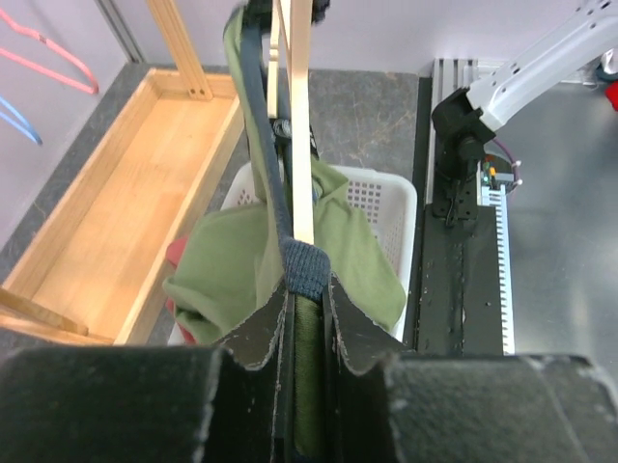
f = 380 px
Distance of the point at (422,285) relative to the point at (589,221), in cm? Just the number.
29.2

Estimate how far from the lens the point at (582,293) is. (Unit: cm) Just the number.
53.6

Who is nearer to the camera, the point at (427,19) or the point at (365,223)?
point at (365,223)

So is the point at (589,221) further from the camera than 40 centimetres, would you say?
yes

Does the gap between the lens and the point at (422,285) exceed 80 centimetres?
no

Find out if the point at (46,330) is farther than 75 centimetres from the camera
no

